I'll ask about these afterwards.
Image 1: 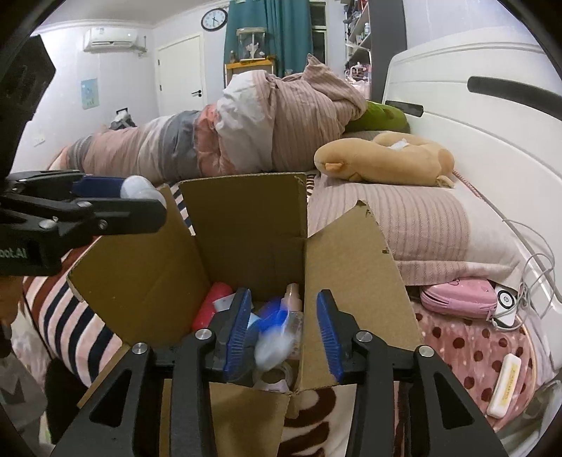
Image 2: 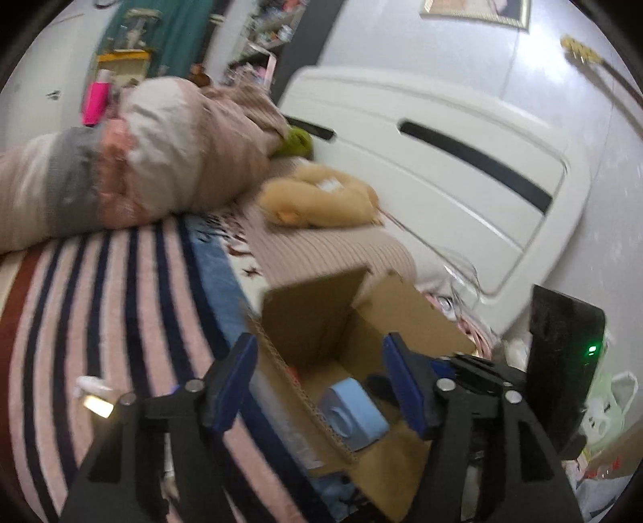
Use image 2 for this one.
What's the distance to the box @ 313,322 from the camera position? 28.0 cm
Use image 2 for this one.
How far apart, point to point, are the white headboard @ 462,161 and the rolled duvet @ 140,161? 78.7 cm
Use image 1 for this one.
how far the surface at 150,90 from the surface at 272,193 373.6 cm
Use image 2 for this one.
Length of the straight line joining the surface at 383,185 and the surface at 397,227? 20.3 cm
